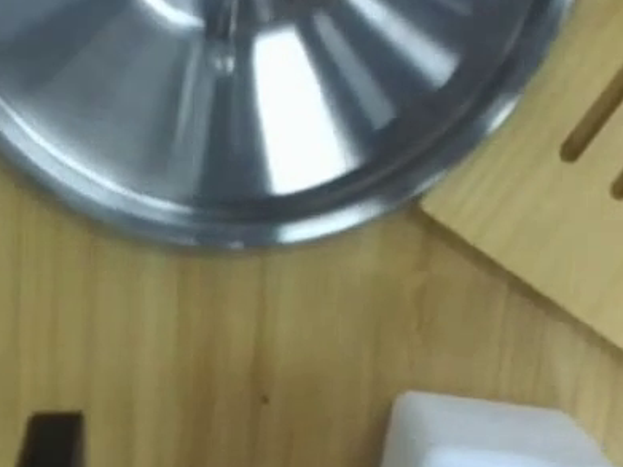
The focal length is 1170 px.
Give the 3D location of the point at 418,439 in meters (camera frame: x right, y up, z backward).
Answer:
(0.019, -0.037, -0.209)

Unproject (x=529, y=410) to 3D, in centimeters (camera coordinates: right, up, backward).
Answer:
(4.1, -3.4, -22.7)

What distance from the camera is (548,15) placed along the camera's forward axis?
211 millimetres

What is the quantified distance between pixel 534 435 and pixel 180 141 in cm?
8.4

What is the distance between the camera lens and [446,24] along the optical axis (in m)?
0.212

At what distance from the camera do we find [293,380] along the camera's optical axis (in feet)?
0.747

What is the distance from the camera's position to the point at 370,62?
8.41 inches

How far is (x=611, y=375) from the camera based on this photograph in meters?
0.230

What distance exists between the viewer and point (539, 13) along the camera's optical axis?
211mm

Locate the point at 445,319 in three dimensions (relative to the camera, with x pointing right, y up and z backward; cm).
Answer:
(2.5, -1.7, -22.7)

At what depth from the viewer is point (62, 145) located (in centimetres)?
21.3

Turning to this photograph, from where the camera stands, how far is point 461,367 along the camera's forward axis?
9.00 inches

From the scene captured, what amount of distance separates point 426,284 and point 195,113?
0.054 metres

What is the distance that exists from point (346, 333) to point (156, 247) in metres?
0.040

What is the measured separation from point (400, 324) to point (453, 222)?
22mm

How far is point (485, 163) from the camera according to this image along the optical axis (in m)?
0.218

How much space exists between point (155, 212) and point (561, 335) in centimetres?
8.1
